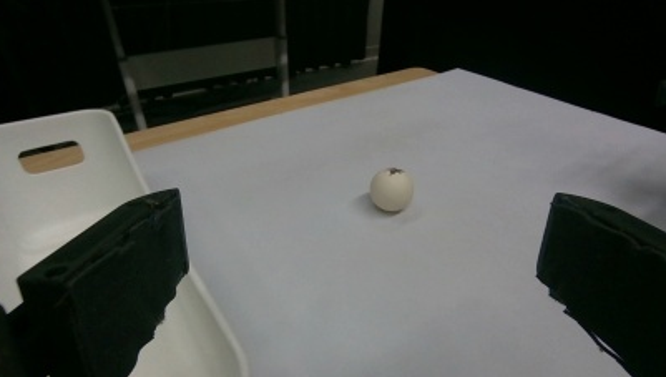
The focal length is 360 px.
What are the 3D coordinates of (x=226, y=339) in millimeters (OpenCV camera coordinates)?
(-37, 53, 126)

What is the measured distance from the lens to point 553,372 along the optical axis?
21.7 centimetres

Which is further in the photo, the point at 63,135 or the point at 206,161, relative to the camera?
the point at 206,161

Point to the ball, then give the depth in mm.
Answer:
(392, 190), 318 mm

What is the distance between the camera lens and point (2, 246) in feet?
0.86

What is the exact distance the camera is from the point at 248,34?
1759 mm

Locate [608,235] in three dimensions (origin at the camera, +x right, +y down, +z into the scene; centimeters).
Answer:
(5.0, 0.8, 6.5)

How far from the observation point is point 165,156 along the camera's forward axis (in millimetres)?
406

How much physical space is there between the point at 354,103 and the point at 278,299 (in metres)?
0.37

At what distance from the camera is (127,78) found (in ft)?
4.90

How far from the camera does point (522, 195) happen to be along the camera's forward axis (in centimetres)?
36.9

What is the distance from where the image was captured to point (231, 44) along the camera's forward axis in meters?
1.71

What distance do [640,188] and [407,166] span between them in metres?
0.25

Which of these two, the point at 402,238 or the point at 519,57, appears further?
the point at 519,57

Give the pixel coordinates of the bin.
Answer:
(27, 198)

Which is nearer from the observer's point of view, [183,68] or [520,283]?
[520,283]

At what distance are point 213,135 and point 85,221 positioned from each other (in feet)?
0.61

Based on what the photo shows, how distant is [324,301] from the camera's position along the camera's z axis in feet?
0.83

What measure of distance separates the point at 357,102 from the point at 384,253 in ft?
1.05
